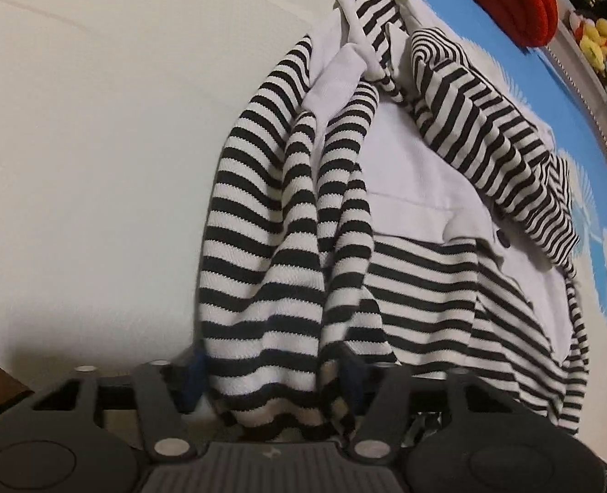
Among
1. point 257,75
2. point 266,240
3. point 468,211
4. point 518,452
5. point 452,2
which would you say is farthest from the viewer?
point 452,2

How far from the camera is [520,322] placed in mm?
256

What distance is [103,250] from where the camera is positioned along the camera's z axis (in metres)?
0.15

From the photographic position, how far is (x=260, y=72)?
22.9 centimetres

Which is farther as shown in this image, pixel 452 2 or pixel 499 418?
pixel 452 2

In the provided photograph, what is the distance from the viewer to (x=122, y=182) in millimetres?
166

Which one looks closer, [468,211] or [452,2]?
[468,211]

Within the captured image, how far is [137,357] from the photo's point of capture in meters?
0.15

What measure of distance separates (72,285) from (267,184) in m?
0.12

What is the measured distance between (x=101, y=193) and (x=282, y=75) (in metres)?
0.15

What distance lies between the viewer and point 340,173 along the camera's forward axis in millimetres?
199

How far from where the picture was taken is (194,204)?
0.18 metres

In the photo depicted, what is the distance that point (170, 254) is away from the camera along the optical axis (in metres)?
0.17

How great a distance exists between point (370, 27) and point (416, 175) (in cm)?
15.8

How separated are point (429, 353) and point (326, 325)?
86mm

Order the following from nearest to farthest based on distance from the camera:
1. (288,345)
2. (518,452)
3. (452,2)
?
(518,452)
(288,345)
(452,2)

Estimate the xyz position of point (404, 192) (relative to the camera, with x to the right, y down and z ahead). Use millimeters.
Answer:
(77, -41, 252)

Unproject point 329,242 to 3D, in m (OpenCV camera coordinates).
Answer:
(0.015, -0.002, 0.190)

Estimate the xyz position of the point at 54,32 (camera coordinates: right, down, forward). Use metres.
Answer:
(-0.177, -0.164, 0.163)

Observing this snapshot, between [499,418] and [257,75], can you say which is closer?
[499,418]

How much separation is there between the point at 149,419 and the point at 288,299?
0.334 ft

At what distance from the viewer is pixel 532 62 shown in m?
0.69

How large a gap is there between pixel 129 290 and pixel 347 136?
0.16 m
